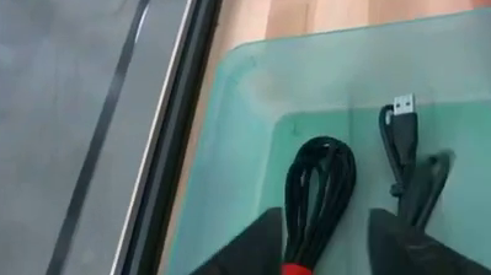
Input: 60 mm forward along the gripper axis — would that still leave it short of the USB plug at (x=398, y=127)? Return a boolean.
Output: True
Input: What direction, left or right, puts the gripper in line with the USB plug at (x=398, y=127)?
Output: Right.
